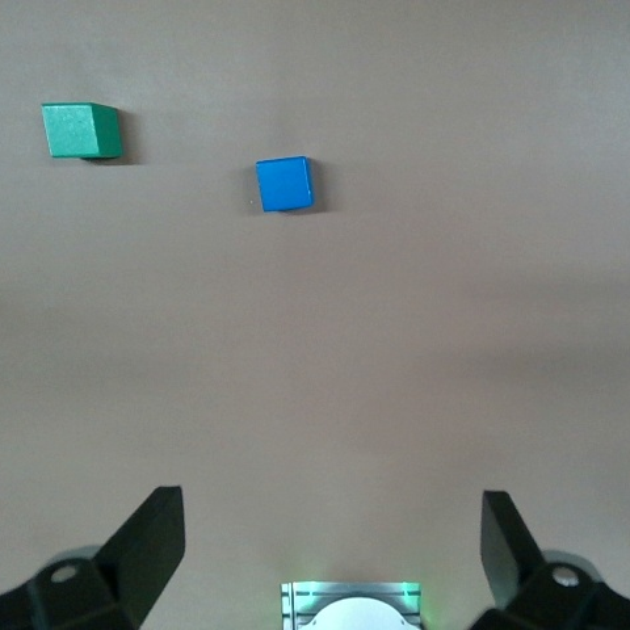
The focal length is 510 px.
**Give me the depth of the blue block seen at <285, 183>. Roughly is fine. Say it as you would aloud.**
Fifty centimetres

**Could you tell me the width of the blue block seen at <285, 183>? Roughly is fine. Say it as you would aloud.**
Five centimetres

